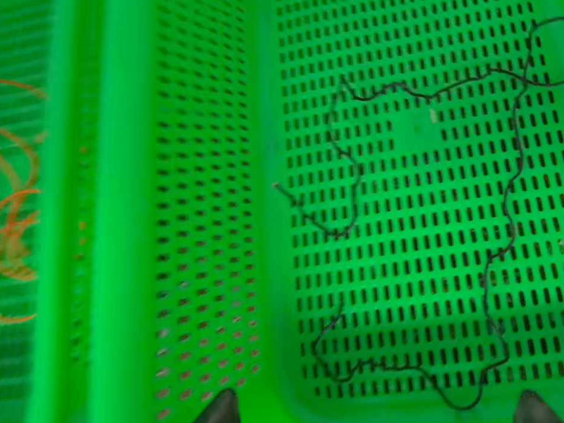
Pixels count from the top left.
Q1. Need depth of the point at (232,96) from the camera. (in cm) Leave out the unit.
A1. 25

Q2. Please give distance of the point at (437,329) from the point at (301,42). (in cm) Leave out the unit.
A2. 19

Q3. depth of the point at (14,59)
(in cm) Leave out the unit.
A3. 36

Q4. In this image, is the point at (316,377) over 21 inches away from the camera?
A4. No

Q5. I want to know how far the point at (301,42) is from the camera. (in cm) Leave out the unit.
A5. 27

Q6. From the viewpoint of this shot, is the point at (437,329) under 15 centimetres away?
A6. No

